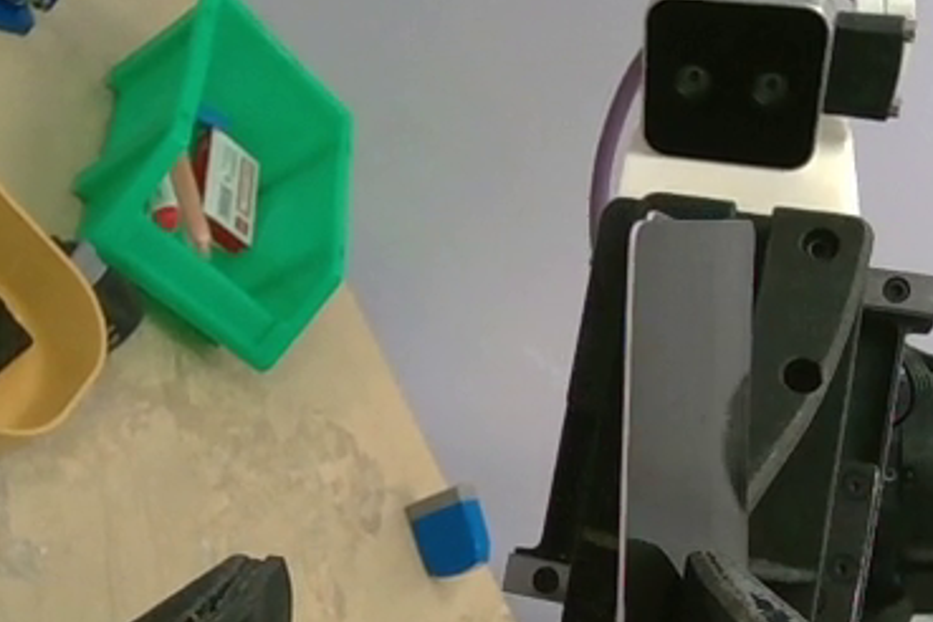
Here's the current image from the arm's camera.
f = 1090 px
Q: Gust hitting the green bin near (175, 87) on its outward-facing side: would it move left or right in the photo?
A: right
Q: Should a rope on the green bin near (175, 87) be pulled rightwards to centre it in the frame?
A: yes
